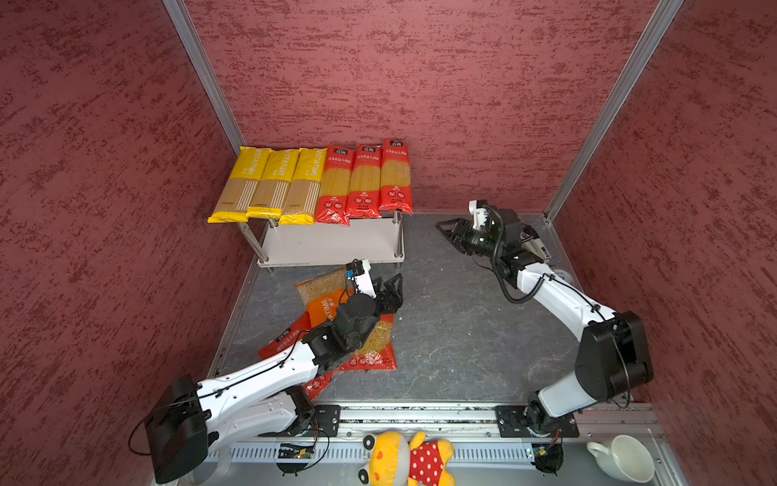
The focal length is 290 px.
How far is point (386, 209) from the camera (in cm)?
74.7
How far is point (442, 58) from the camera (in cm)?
80.3
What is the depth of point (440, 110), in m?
0.92
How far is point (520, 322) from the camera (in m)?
0.94
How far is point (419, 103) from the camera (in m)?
0.90
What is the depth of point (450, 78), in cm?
84.2
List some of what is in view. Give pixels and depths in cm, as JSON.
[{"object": "red spaghetti pack", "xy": [396, 182], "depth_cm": 79.3}, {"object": "red spaghetti pack", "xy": [365, 181], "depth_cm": 78.7}, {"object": "red spaghetti pack large", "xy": [332, 207], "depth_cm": 73.2}, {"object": "white two-tier shelf", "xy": [364, 240], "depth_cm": 107.0}]
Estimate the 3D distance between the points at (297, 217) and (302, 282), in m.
0.37
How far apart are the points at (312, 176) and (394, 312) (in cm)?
43.0
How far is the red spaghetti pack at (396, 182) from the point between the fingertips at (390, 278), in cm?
25.8
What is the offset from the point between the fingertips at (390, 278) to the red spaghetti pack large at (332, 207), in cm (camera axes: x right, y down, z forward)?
-14.4, -18.0, -3.0
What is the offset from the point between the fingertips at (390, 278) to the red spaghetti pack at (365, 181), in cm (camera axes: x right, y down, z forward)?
-6.9, -25.7, 2.5
